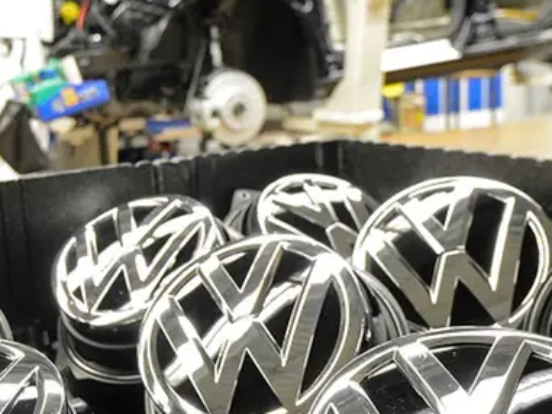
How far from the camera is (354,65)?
349cm

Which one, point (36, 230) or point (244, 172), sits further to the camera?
point (244, 172)

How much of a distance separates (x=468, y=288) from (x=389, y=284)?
0.10m

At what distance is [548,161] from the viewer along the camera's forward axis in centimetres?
108

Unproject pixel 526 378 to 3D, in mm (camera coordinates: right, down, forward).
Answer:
(201, 137, 569)

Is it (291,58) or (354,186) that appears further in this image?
(291,58)

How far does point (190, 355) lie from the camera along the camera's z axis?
2.45 ft

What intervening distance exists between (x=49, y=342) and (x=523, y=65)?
6.99 metres

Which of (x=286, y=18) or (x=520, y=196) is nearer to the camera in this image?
(x=520, y=196)

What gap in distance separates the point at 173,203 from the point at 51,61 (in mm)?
2238

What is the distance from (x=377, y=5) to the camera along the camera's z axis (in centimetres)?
338

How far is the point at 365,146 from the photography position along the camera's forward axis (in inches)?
57.1

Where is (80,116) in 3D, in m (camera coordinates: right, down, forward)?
(-0.98, -0.46, 3.58)

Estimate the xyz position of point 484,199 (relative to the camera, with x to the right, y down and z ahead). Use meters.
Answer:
(0.30, -0.01, 1.02)

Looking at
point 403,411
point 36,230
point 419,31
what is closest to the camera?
point 403,411

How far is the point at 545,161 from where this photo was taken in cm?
109

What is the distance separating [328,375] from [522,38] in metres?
4.17

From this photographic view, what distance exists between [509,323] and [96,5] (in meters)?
3.03

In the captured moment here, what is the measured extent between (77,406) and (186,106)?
113 inches

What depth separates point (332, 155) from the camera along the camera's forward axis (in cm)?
151

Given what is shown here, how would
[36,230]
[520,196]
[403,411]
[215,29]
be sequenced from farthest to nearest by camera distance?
[215,29] > [36,230] > [520,196] > [403,411]

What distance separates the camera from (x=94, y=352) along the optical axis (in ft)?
3.11

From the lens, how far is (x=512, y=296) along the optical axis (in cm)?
91
